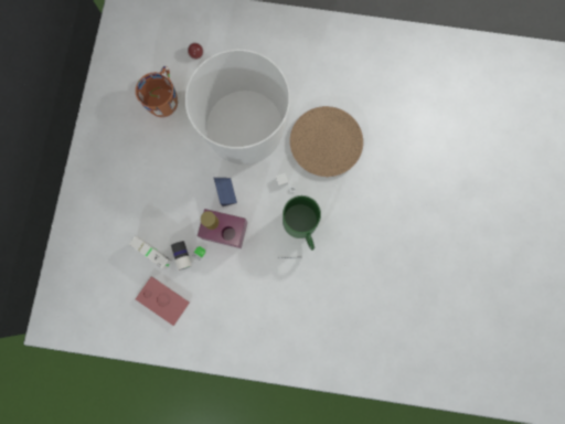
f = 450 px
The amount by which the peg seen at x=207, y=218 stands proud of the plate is 0.055m.
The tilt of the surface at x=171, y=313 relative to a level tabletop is 0°.
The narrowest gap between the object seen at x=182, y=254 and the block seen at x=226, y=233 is 0.038m.
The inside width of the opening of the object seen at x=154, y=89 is 0.083m.
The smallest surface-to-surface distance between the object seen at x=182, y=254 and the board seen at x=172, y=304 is 0.046m.
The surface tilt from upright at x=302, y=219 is 90°.
